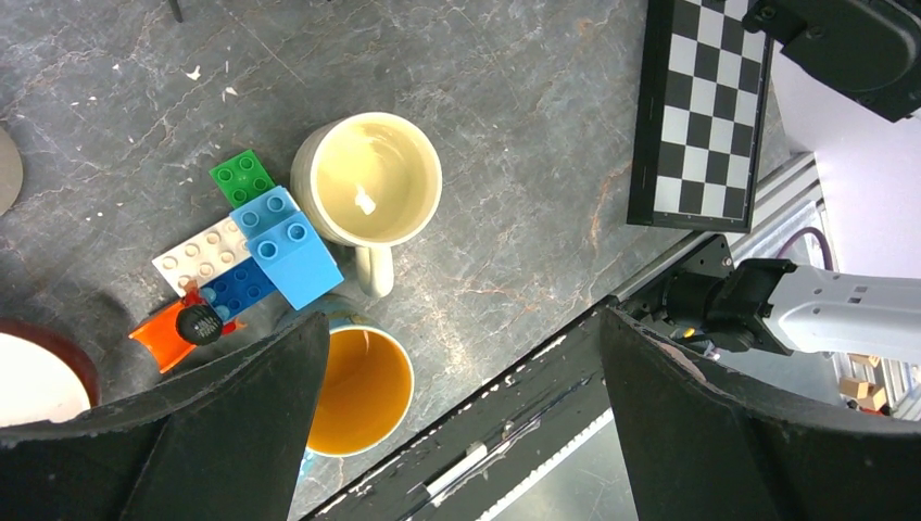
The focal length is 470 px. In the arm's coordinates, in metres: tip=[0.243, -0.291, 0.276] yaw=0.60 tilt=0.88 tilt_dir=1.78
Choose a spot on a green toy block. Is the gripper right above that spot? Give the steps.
Green toy block: at (241, 178)
Going straight down, the gripper lands at: (332, 260)
Error right in the picture ≈ -0.065 m
Error up in the picture ≈ 0.063 m
Picture right, in the arm's axes = (cos(yaw), sin(yaw)) = (cos(0.60), sin(0.60)) = (0.825, 0.565)
Picture up, in the arm's axes = (-sin(yaw), cos(yaw)) = (-0.565, 0.825)
Move = error right × picture right + error up × picture up = -0.065 × (0.825, 0.565) + 0.063 × (-0.565, 0.825) = (-0.089, 0.015) m
New position = tip + move = (0.243, -0.291) + (-0.089, 0.015) = (0.154, -0.276) m
Length of the move = √((-0.089)² + 0.015²) = 0.090 m
Lined up (within 0.02 m)? 0.090 ≥ 0.02, so no
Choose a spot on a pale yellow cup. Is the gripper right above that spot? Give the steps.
Pale yellow cup: at (366, 168)
Going straight down, the gripper lands at: (332, 260)
Error right in the picture ≈ 0.029 m
Error up in the picture ≈ 0.077 m
Picture right, in the arm's axes = (cos(yaw), sin(yaw)) = (cos(0.60), sin(0.60)) = (0.825, 0.565)
Picture up, in the arm's axes = (-sin(yaw), cos(yaw)) = (-0.565, 0.825)
Move = error right × picture right + error up × picture up = 0.029 × (0.825, 0.565) + 0.077 × (-0.565, 0.825) = (-0.020, 0.080) m
New position = tip + move = (0.243, -0.291) + (-0.020, 0.080) = (0.223, -0.211) m
Length of the move = √((-0.020)² + 0.080²) = 0.082 m
Lined up (within 0.02 m)? 0.082 ≥ 0.02, so no
